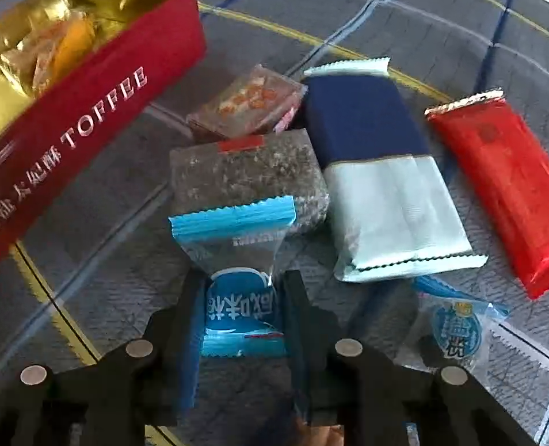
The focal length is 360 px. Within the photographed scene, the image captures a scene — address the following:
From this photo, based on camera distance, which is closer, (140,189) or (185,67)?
(140,189)

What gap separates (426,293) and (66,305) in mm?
148

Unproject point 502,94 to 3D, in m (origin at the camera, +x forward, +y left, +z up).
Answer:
(0.171, -0.139, 0.073)

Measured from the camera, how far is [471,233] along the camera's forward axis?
14.3 cm

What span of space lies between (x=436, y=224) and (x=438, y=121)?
0.229 feet

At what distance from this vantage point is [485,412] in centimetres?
5.7

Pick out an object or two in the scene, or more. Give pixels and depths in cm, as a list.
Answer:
- small brown packet (246,105): 15.4 cm
- dark speckled packet (246,180): 12.9 cm
- red bar (510,191): 13.9 cm
- tin (61,157): 15.0 cm
- small blue packet (240,312): 10.8 cm

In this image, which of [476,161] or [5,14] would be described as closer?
[476,161]

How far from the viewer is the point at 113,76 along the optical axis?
0.506 ft

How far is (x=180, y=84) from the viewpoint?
197mm

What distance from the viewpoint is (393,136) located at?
151 mm

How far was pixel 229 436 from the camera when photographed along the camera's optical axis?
107mm

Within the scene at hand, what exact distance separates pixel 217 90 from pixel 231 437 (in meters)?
0.175

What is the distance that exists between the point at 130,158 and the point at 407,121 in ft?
0.457

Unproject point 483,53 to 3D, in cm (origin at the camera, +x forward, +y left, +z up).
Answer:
(21.1, -16.1, 12.1)

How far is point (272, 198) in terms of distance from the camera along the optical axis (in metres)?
0.123

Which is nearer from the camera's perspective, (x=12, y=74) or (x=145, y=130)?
(x=145, y=130)

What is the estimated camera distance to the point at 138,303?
5.19 inches
